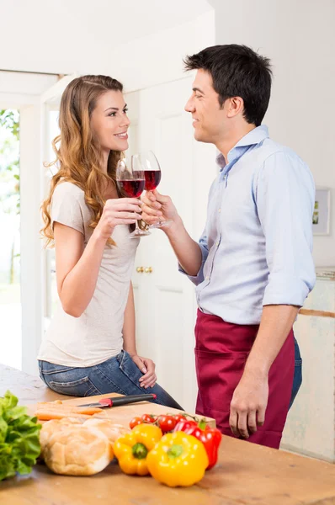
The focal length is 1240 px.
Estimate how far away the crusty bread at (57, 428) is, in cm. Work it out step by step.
Endpoints: (40, 456), (82, 420)
Physical size ≈ 10.0 cm
Size in pixels = √((82 - 40)² + (456 - 420)²) = 55 px
Distance = focal length · physical size / size in pixels = 1240 · 10.0 / 55 = 225.5 cm
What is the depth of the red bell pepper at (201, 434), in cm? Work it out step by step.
Endpoints: (177, 422), (215, 464)
Physical size ≈ 9.9 cm
Size in pixels = √((215 - 177)² + (464 - 422)²) = 57 px
Distance = focal length · physical size / size in pixels = 1240 · 9.9 / 57 = 215.4 cm
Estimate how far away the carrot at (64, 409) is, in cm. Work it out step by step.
Endpoints: (35, 410), (102, 409)
Physical size ≈ 13.3 cm
Size in pixels = √((102 - 35)² + (410 - 409)²) = 67 px
Distance = focal length · physical size / size in pixels = 1240 · 13.3 / 67 = 246.1 cm
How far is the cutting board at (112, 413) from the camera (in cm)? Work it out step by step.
Endpoints: (27, 408), (214, 419)
Physical size ≈ 37.7 cm
Size in pixels = √((214 - 27)² + (419 - 408)²) = 187 px
Distance = focal length · physical size / size in pixels = 1240 · 37.7 / 187 = 250.0 cm
